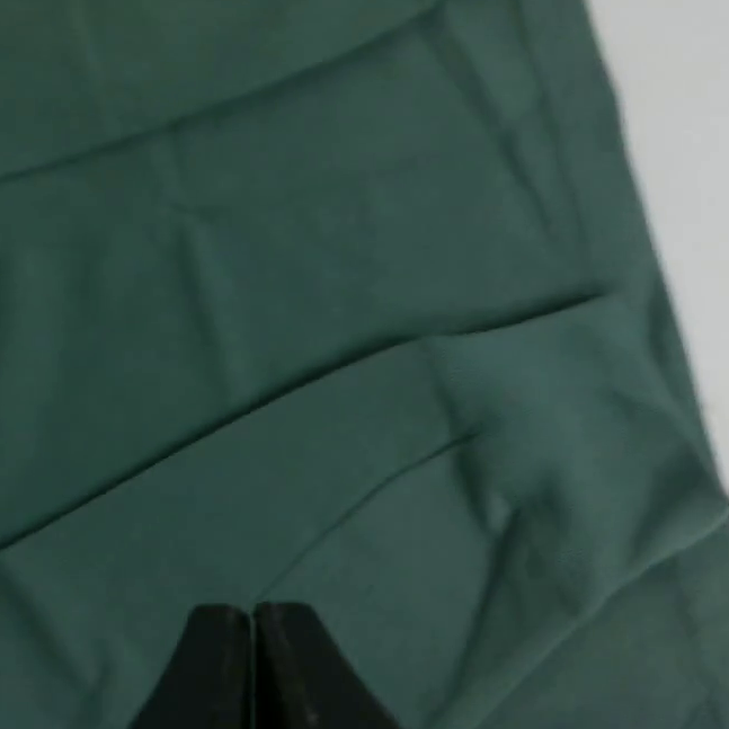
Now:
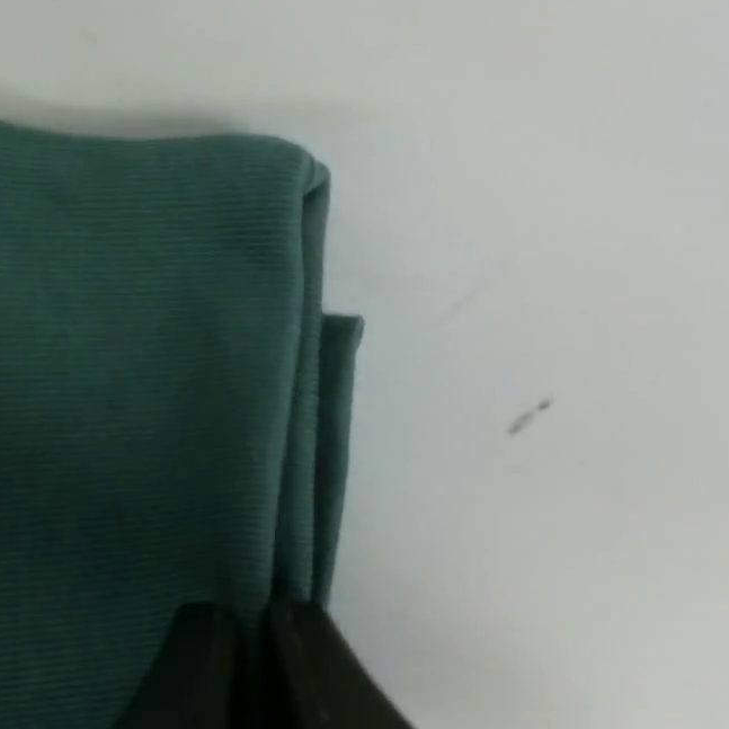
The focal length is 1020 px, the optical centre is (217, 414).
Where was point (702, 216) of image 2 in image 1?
out of view
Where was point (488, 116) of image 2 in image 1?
out of view
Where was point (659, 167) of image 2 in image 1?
out of view
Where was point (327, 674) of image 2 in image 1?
on the gripper
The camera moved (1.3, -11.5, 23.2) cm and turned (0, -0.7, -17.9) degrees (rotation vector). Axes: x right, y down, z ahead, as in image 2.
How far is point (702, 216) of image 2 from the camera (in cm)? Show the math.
In image 1: out of view, so can't triangulate
Depth ≈ 12.5 cm
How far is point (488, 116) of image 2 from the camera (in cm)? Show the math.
In image 1: out of view, so can't triangulate
Depth ≈ 13.0 cm
